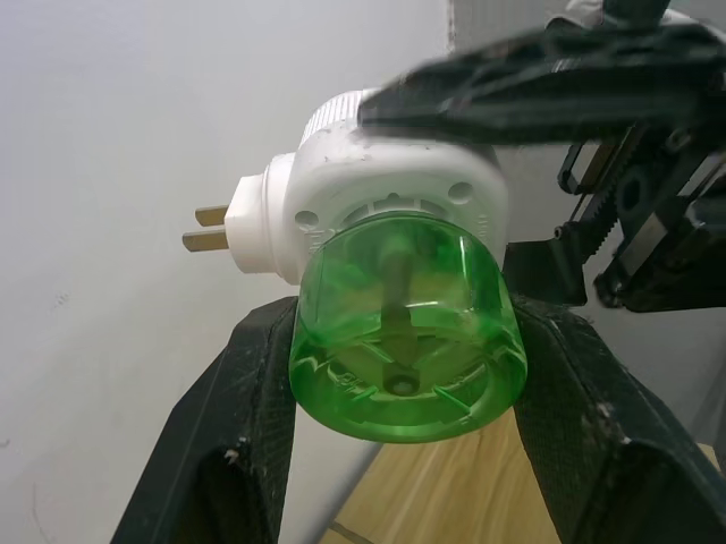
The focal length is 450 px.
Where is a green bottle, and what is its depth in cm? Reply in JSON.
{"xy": [406, 354], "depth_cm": 7.6}
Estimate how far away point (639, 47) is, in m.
0.088
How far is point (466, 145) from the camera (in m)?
0.087
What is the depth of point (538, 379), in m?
0.075
